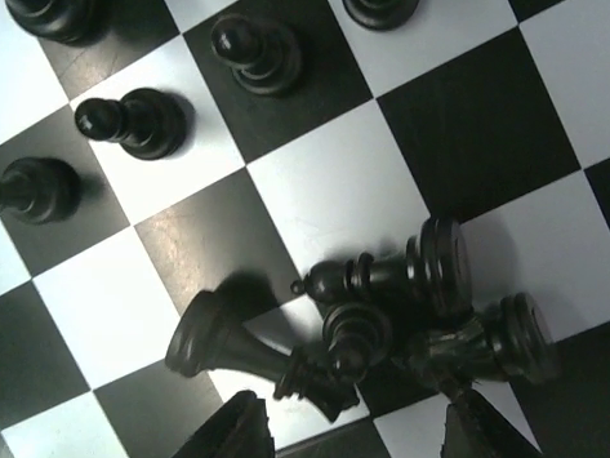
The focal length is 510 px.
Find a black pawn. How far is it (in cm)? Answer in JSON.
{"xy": [147, 121], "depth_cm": 10.4}
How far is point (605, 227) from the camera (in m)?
0.10
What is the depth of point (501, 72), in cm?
10.1
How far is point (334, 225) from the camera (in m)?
0.11
